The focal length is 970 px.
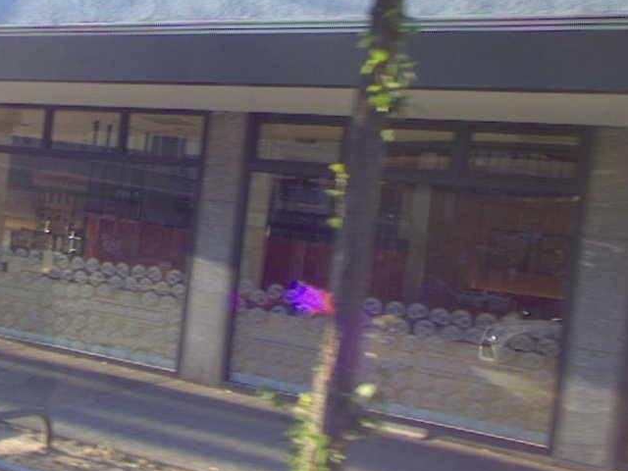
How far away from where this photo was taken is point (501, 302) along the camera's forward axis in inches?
762

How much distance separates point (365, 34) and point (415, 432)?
16.9 feet

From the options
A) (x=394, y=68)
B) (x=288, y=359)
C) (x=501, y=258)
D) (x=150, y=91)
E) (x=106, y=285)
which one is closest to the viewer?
(x=394, y=68)

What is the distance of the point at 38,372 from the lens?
918 centimetres

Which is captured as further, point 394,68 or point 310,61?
point 310,61

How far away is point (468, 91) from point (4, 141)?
6.32 meters

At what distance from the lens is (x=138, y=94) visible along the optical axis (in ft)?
30.1

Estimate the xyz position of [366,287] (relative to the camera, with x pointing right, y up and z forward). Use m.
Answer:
(0.24, -0.24, 4.90)

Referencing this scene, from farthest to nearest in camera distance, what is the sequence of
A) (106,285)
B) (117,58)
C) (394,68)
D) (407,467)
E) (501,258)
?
(501,258) > (106,285) > (117,58) > (407,467) > (394,68)

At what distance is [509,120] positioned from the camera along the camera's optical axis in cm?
892

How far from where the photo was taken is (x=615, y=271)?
872cm

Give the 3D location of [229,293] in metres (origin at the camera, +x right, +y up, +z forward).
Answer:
(-0.86, -0.57, 9.87)

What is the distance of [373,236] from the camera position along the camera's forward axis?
4.88 metres

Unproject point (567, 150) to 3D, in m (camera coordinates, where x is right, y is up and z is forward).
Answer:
(2.88, 0.96, 12.44)

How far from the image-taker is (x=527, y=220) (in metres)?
19.5

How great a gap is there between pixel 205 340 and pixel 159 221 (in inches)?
241

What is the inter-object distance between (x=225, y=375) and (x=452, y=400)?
220cm

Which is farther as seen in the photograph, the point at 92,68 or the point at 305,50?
the point at 92,68

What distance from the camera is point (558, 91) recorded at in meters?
7.36

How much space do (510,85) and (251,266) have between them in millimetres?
3773

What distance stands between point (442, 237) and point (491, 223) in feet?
3.87

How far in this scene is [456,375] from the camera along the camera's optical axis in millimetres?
9160

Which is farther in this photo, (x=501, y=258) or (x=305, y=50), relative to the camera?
(x=501, y=258)
